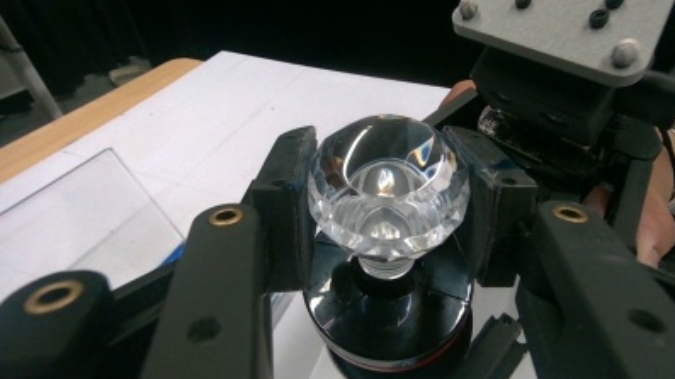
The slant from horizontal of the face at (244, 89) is 0 degrees.
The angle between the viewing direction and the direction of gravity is 48 degrees.
